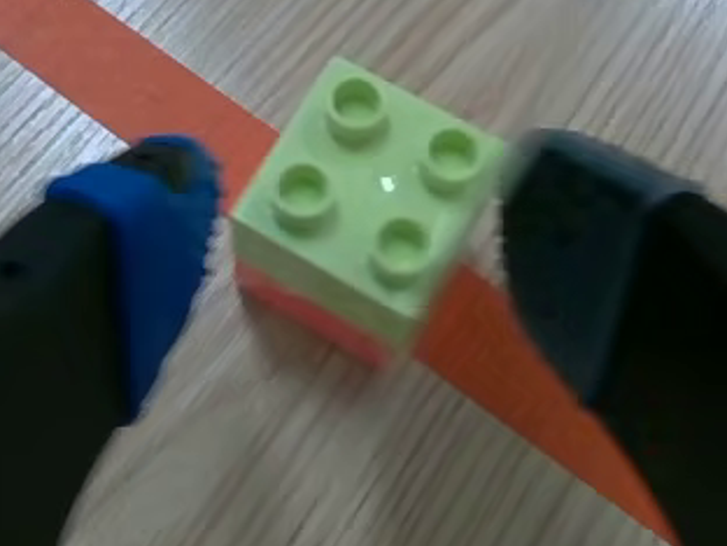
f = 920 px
Operator: Grasp planning: width of the lime-green studded brick, in m? Round it. Leave out the unit.
Robot: 0.03
Operator: How far is the lime-green studded brick from where the picture was taken, in m? Round it. Leave out the unit.
Robot: 0.14
